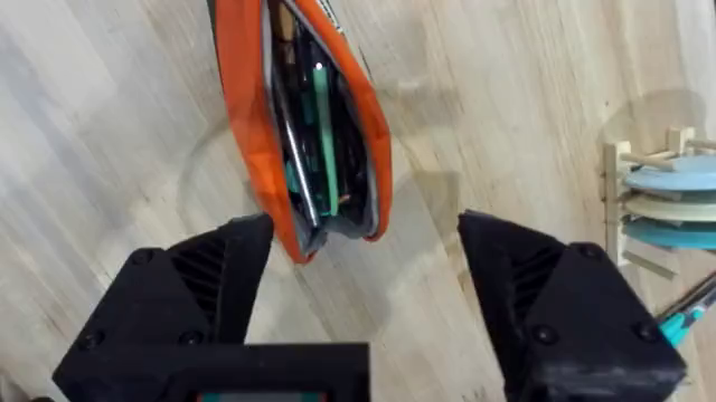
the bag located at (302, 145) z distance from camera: 29.8 cm.
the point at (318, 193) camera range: 30.9 cm.
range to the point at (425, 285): 39.8 cm.
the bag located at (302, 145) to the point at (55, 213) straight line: 21.1 cm.
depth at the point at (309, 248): 31.1 cm.
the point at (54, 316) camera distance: 34.8 cm.
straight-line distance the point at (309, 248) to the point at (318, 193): 4.2 cm.
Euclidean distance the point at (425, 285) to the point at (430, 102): 17.4 cm.
